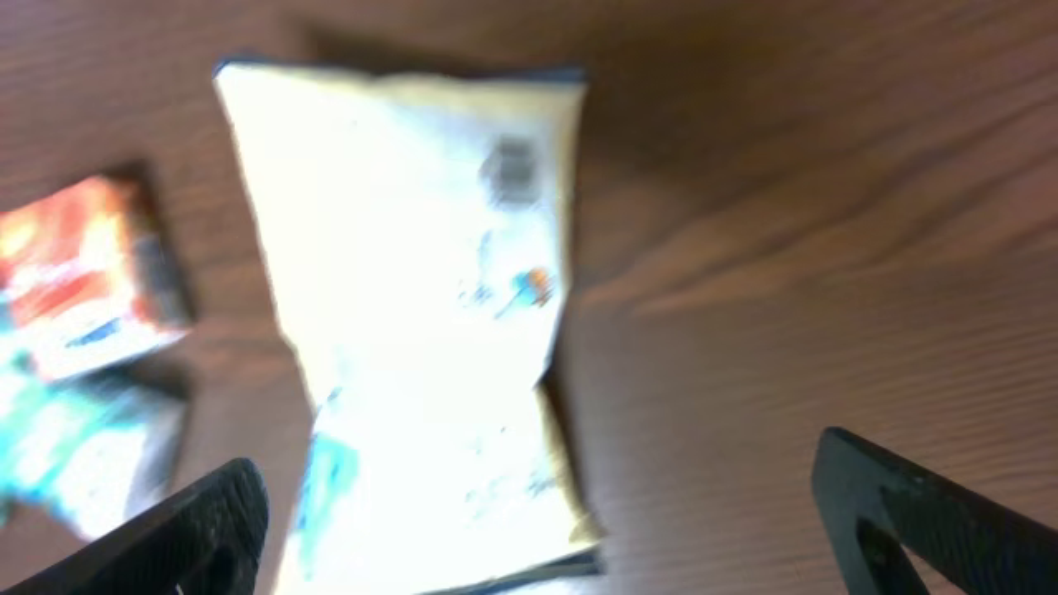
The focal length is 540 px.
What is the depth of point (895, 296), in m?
0.213
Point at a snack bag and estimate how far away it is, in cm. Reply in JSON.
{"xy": [86, 270], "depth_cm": 22.1}
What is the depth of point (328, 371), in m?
0.204
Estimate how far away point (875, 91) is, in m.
0.213
